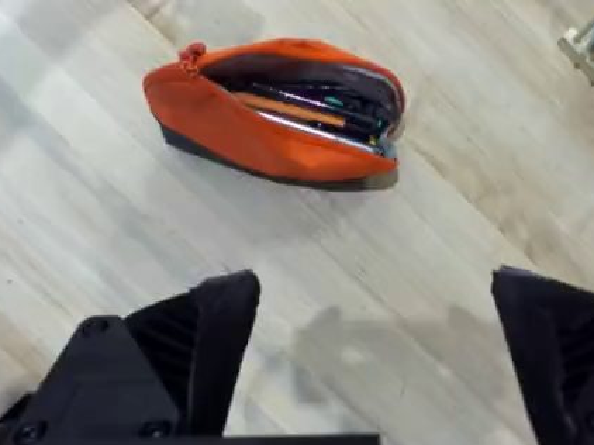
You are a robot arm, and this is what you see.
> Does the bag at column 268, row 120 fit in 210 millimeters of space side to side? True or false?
True.
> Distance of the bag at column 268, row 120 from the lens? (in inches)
16.5
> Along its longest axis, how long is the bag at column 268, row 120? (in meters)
0.226
